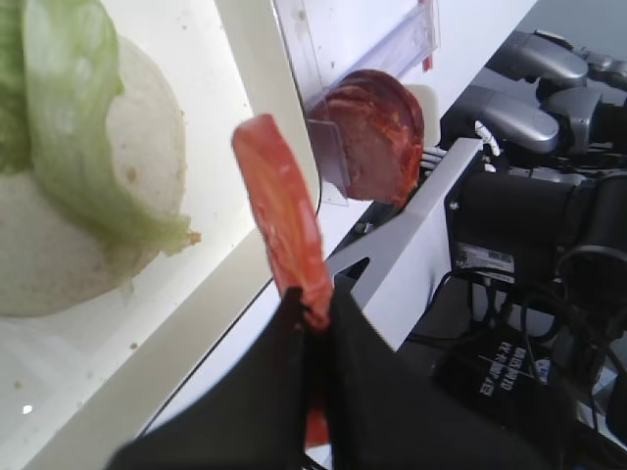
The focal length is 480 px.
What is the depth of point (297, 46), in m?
0.210
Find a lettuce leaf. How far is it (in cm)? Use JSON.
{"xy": [69, 117], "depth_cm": 13.5}
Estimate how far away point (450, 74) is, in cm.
42.3
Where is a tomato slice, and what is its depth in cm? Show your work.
Pixel: (285, 220)
Edges: (253, 118), (322, 329)
Size in pixels = √((322 − 253)² + (329 − 118)²) = 222 px
True size ≈ 5.1 cm
Distance from the camera = focal length × true size / size in pixels = 480 × 5.1 / 222 = 11.0 cm
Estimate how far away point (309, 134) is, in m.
0.232
